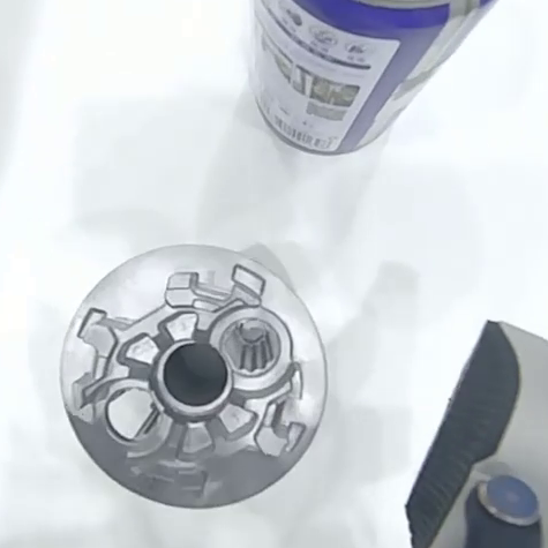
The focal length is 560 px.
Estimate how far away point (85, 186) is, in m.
0.17
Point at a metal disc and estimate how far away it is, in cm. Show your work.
Location: (194, 362)
Edge pixels: (61, 376), (325, 376)
Apparent size = 325 - 61 = 264 px
Actual size ≈ 5.8 cm
Distance from the camera = focal length · actual size / apparent size = 560 · 5.8 / 264 = 12.3 cm
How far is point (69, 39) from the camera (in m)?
0.17
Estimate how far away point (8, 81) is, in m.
0.17
